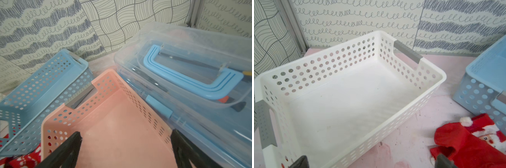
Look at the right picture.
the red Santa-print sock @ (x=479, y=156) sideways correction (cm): 17 right
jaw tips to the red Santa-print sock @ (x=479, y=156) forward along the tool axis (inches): 3
